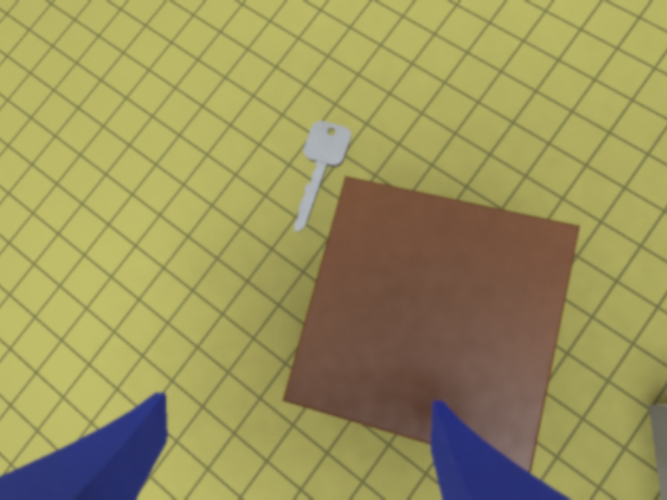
What is the Euclidean distance from the gripper fingertips to the box seen at (434, 315)? (Unit: mm)
~58 millimetres.
How much farther forward along the gripper's axis is the spot at (325, 315) than the fingertips? (Unit: mm)
~47 millimetres.
How far am I from the key seen at (324, 157), measured at the fingertips? (Unit: mm)
~155 millimetres.
In its own camera frame, must the tool tip rise or drop to point straight at the spot at (325, 315)?
Up.
